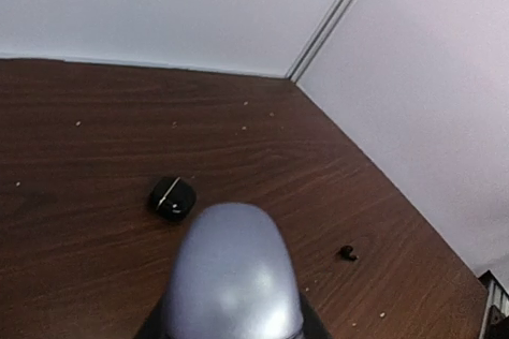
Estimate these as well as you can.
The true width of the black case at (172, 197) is 4.4 cm.
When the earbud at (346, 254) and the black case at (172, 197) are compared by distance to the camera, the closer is the black case.
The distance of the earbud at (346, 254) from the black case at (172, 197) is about 25.9 cm.
